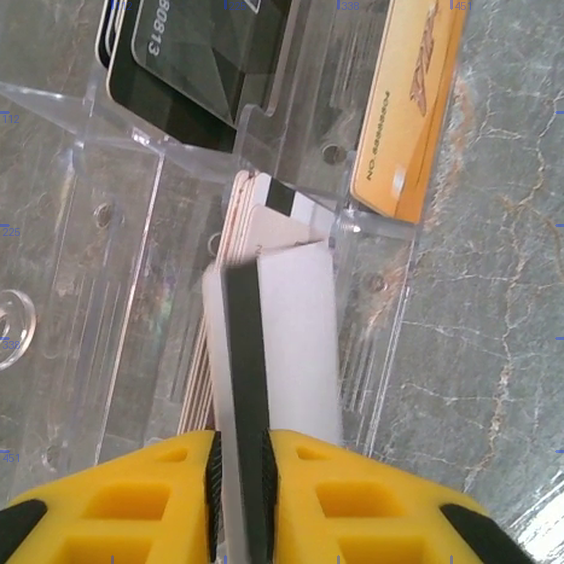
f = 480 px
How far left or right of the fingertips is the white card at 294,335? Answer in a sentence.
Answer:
I'd say 13 millimetres right.
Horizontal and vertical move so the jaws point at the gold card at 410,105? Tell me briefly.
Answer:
Just 50 millimetres right and 56 millimetres up.
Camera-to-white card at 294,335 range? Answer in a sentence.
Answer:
I'd say 118 millimetres.
